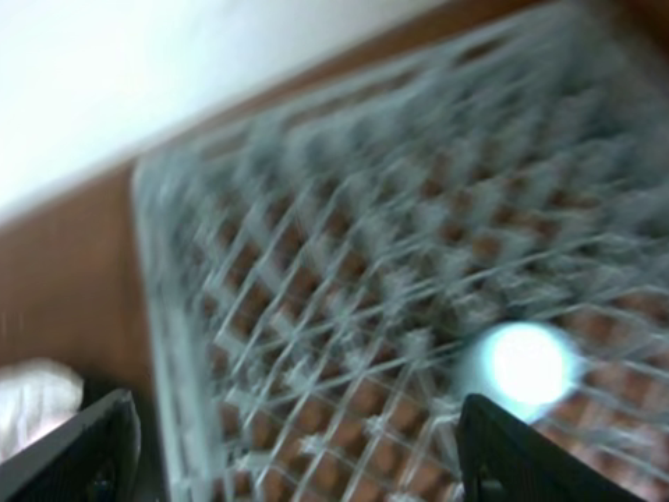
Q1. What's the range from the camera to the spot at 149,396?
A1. About 18.3 in.

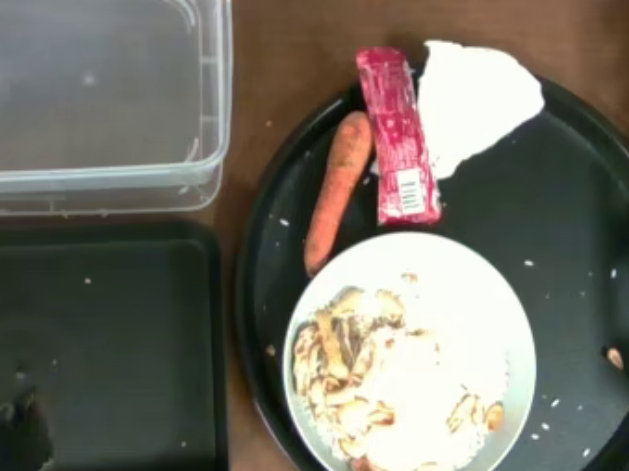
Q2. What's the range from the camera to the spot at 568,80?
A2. About 19.9 in.

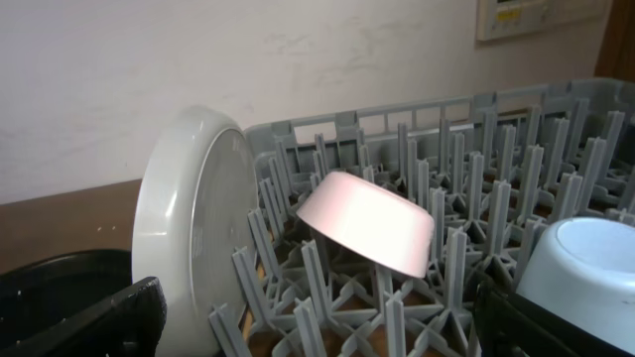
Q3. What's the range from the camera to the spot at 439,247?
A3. About 12.2 in.

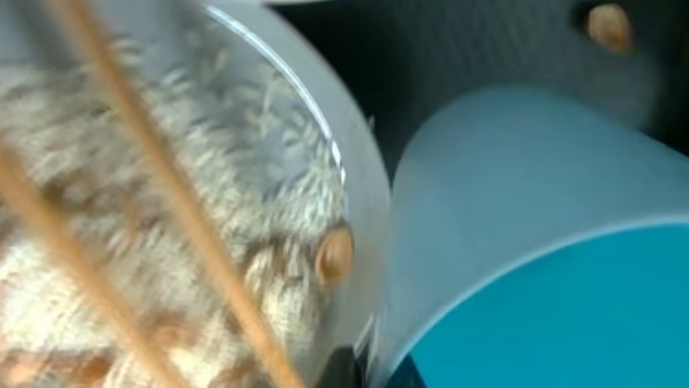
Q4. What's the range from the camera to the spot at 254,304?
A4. About 7.7 in.

